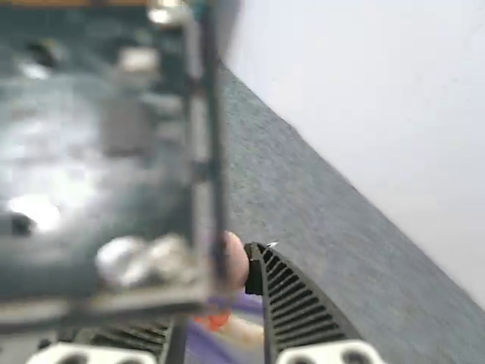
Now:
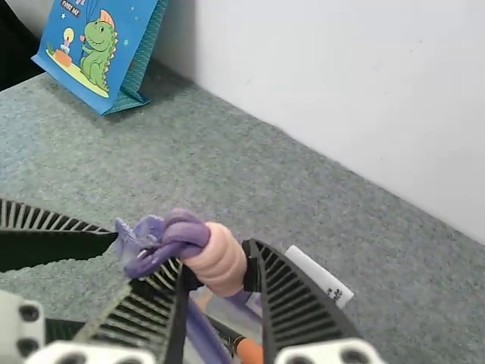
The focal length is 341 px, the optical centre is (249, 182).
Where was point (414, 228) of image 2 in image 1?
[399, 254]
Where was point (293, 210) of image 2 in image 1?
[291, 211]
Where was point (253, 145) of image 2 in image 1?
[267, 139]
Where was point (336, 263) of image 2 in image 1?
[321, 271]
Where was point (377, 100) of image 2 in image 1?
[397, 127]
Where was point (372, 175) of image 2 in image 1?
[372, 196]
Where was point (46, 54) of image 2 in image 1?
out of view
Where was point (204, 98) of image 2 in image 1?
[229, 80]
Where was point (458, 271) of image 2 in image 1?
[429, 304]
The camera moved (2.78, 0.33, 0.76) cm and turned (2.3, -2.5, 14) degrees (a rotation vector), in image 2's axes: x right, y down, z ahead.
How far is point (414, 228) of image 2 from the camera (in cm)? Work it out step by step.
In image 1: (399, 254)
Lens distortion: small
With the camera's turn undone = (399, 254) rotated by (-2.3, 2.5, -14) degrees = (433, 228)
Shift in x = 433 − 414 = 19 px
Pixels from centre = 433 − 249 = 184 px
Depth = (focal length × move right − pixels from centre × move ahead) / shift = (341 × 2.78 − 184 × 0.76) / 19 = (947.98 − 139.84) / 19 = 808.14 / 19 = 42.5 cm
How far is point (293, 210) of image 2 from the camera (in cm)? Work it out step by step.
In image 1: (291, 211)
Lens distortion: small
With the camera's turn undone = (291, 211) rotated by (-2.3, 2.5, -14) degrees = (314, 212)
Shift in x = 314 − 293 = 21 px
Pixels from centre = 314 − 249 = 65 px
Depth = (focal length × move right − pixels from centre × move ahead) / shift = (341 × 2.78 − 65 × 0.76) / 21 = (947.98 − 49.4) / 21 = 898.58 / 21 = 42.8 cm
